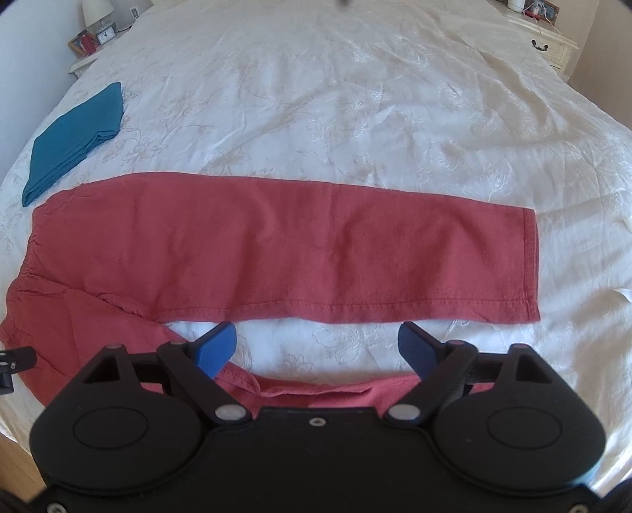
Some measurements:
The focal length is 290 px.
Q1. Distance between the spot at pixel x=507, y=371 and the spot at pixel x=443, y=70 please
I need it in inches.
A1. 24.0 inches

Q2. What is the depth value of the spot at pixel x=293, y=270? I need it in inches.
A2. 12.6 inches

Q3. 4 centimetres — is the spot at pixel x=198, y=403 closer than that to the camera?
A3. no

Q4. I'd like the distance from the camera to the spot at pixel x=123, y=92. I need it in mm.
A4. 546 millimetres

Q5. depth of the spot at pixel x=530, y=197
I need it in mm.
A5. 314 millimetres

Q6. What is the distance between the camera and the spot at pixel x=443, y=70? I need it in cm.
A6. 46.7 centimetres

